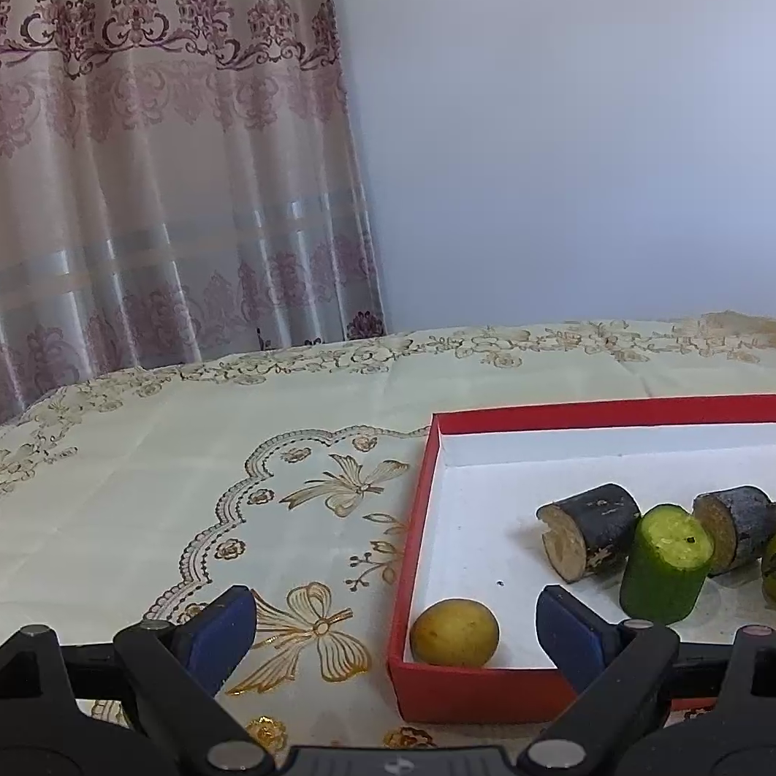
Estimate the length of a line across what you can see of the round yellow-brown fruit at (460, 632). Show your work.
Physical size ≈ 3.2 cm
Edge pixels: (410, 632), (499, 632)
Size in pixels = 499 - 410 = 89 px
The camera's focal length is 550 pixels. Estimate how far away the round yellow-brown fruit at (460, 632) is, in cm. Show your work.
Depth = focal length × physical size / size in pixels = 550 × 3.2 / 89 = 19.8 cm
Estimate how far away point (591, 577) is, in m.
0.228
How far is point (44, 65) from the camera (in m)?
0.530
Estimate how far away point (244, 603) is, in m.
0.129
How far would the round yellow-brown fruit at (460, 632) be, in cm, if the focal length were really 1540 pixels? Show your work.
Depth = focal length × physical size / size in pixels = 1540 × 3.2 / 89 = 55.4 cm
